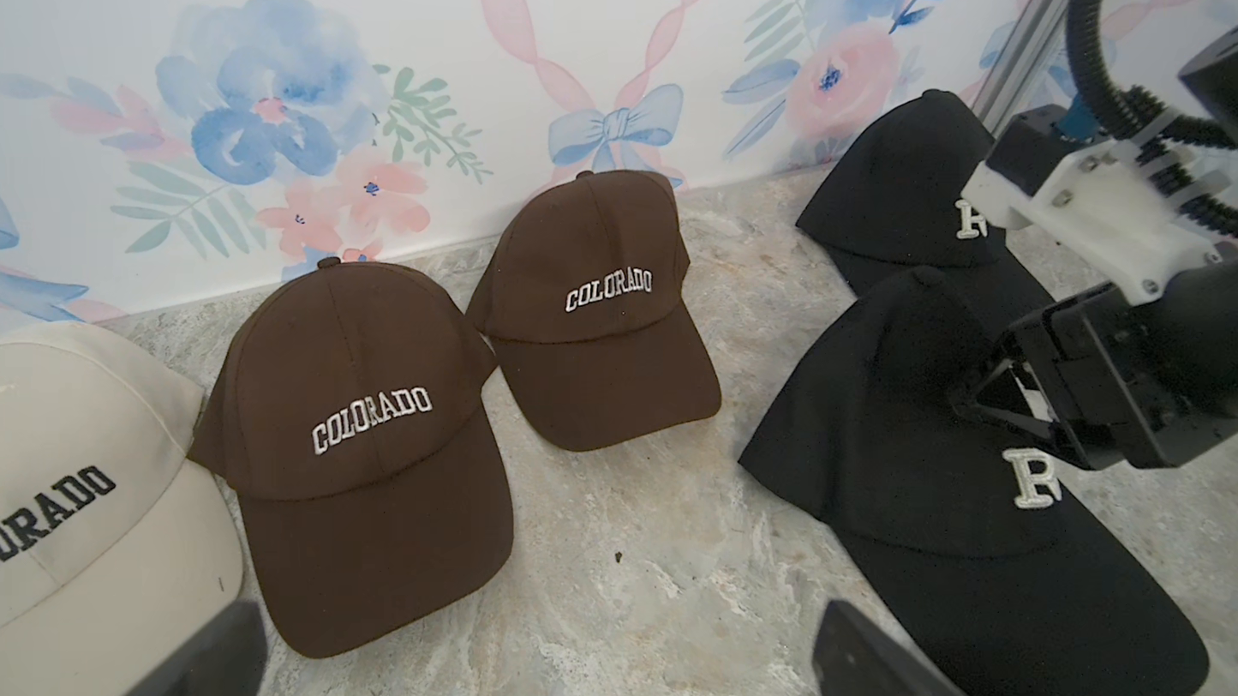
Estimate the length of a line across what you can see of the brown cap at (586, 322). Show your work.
Physical span ≈ 19.1 cm
Edges: (554, 187), (616, 442)
Span in the image = sqrt((616 - 554)^2 + (442 - 187)^2) = 262 px
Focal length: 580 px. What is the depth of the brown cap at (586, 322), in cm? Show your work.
Distance from the camera = focal length * physical span / span in the image = 580 * 19.1 / 262 = 42.3 cm
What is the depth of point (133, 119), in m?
0.42
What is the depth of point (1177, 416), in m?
0.23
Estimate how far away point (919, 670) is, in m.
0.07
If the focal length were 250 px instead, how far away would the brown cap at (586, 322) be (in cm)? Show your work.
Distance from the camera = focal length * physical span / span in the image = 250 * 19.1 / 262 = 18.2 cm
